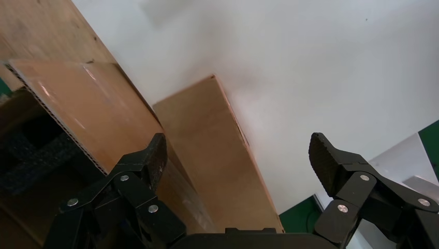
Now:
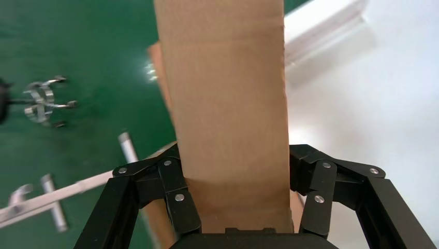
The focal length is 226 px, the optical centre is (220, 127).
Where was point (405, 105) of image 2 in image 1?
[300, 31]
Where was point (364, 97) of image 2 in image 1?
[254, 26]
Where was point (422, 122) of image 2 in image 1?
[319, 51]
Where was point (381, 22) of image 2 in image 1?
out of view
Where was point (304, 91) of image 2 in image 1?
[173, 26]
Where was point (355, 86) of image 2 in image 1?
[240, 11]
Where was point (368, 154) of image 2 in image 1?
[270, 103]
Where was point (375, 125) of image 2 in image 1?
[271, 64]
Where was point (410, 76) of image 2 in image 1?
out of view
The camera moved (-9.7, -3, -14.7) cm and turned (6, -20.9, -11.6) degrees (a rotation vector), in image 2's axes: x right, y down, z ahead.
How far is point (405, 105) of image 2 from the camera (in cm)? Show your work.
Match in image 1: (300, 31)
Lens distortion: small
Without the rotation = (300, 31) rotated by (-6, 20.9, 11.6) degrees = (427, 69)
Disparity in y = 69 - 105 = -36 px
Pixels from centre = 69 - 127 = -58 px
Depth = (focal length * move down - pixels from centre * move ahead) / disparity = (226 * (-3) - (-58) * (-14.7)) / (-36) = (-678 - 852.6) / (-36) = -1530.6 / (-36) = 42.5 cm
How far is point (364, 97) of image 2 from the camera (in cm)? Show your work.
Match in image 1: (254, 26)
Lens distortion: small
Without the rotation = (254, 26) rotated by (-6, 20.9, 11.6) degrees = (364, 59)
Disparity in y = 59 - 97 = -38 px
Pixels from centre = 59 - 127 = -68 px
Depth = (focal length * move down - pixels from centre * move ahead) / disparity = (226 * (-3) - (-68) * (-14.7)) / (-38) = (-678 - 999.6) / (-38) = -1677.6 / (-38) = 44.1 cm
